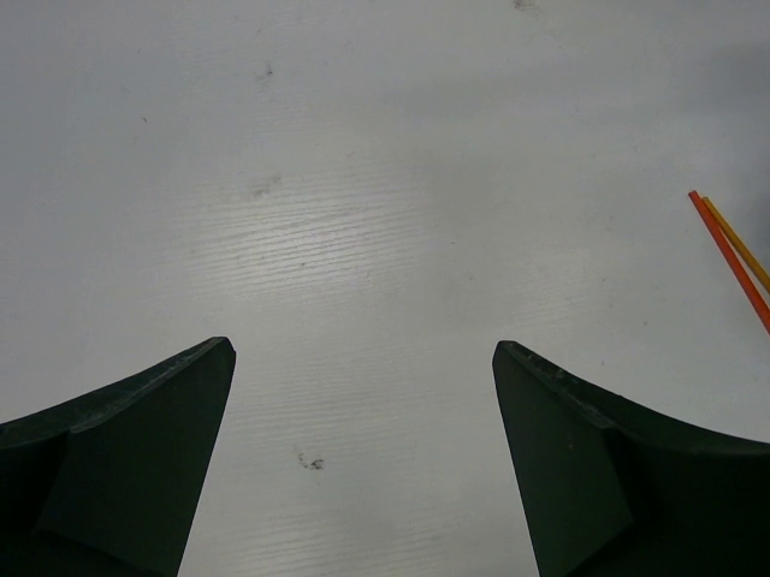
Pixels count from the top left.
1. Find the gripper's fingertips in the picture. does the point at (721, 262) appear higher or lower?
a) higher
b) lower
a
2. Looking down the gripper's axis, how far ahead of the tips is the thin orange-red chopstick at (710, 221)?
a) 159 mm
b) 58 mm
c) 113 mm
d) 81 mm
a
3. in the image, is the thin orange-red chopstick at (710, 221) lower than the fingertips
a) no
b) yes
a
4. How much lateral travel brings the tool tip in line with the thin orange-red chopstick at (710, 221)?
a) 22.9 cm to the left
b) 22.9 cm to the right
b
